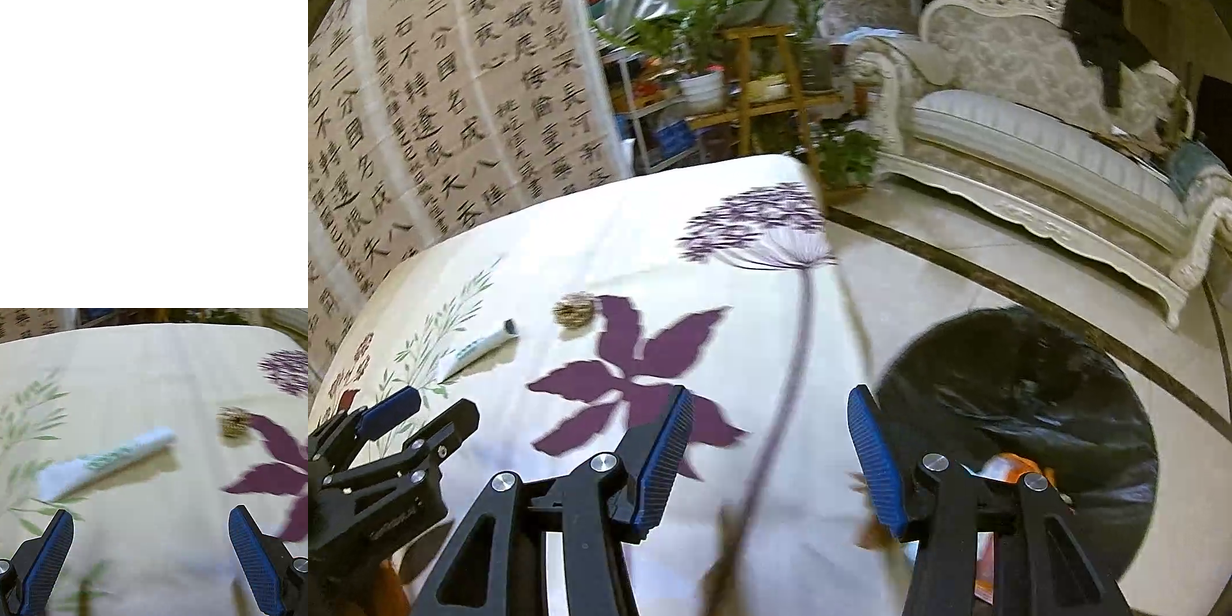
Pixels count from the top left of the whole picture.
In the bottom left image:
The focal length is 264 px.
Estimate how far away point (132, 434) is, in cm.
19.4
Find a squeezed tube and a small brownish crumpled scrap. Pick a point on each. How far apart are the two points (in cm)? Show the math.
Squeezed tube: pixel (106, 461), depth ≈ 16.1 cm
Small brownish crumpled scrap: pixel (234, 421), depth ≈ 18.4 cm
Difference in the image plane ≈ 9.2 cm
Depth difference = 18.4 - 16.1 = 2.3 cm
Distance = √(difference in the image plane² + depth difference²) = √(9.2² + 2.3²) = 9.5 cm
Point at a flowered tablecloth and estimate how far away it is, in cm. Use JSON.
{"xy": [156, 364], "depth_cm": 26.6}
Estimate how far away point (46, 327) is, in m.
0.862
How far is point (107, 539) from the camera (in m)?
0.138
